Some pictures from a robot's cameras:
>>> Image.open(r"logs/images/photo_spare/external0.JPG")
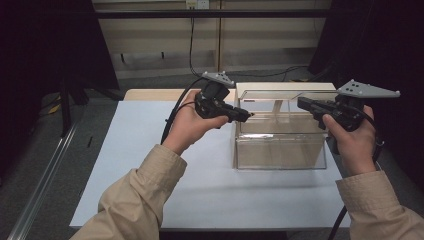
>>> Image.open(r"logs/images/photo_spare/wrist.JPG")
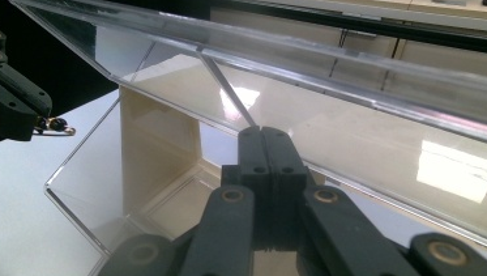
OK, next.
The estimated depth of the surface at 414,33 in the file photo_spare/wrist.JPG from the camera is 93.1 cm.
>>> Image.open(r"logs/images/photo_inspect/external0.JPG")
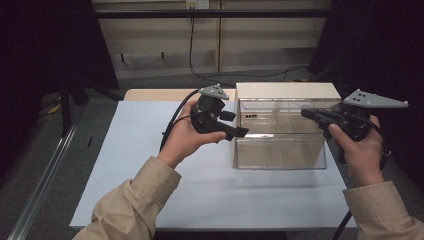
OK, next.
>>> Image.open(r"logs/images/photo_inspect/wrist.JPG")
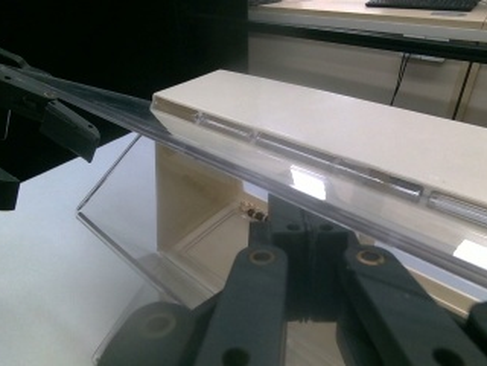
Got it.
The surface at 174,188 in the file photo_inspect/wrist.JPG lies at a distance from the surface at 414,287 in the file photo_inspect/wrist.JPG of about 22.3 cm.
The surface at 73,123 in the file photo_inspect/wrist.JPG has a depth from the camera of 22.0 cm.
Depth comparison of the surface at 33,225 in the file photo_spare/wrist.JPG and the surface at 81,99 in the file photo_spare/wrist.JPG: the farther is the surface at 81,99 in the file photo_spare/wrist.JPG.
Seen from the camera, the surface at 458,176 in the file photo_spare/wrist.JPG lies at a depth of 8.5 cm.
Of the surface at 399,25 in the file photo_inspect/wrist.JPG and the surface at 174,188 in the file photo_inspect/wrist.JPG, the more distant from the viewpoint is the surface at 399,25 in the file photo_inspect/wrist.JPG.
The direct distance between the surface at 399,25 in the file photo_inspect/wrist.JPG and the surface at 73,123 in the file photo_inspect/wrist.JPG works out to 142.5 cm.
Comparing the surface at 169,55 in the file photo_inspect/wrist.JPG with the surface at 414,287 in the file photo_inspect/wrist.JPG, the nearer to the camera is the surface at 414,287 in the file photo_inspect/wrist.JPG.
